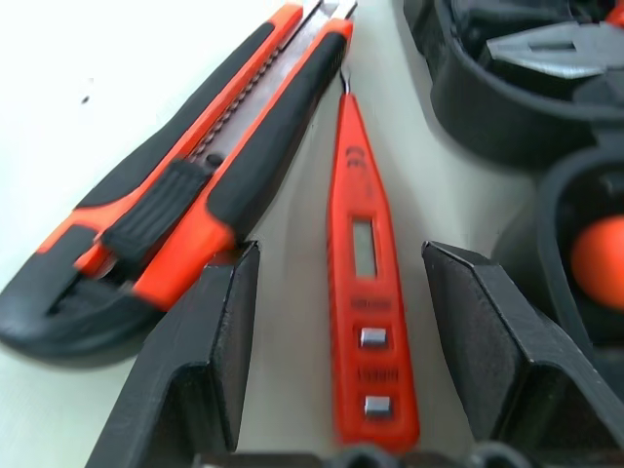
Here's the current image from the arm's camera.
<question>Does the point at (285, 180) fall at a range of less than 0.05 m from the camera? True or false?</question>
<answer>False.</answer>
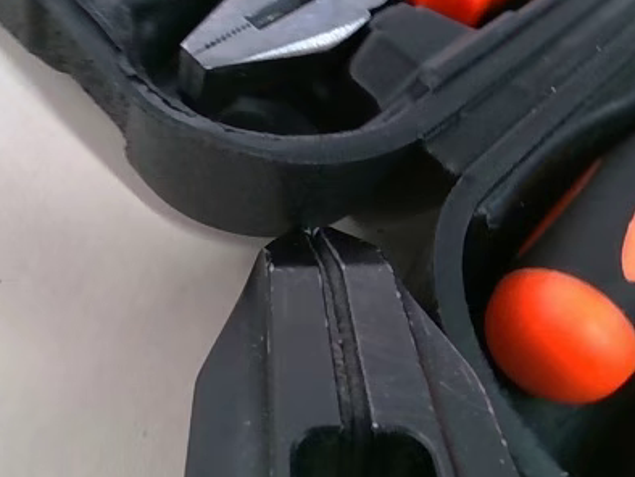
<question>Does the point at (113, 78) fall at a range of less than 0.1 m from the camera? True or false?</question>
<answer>True.</answer>
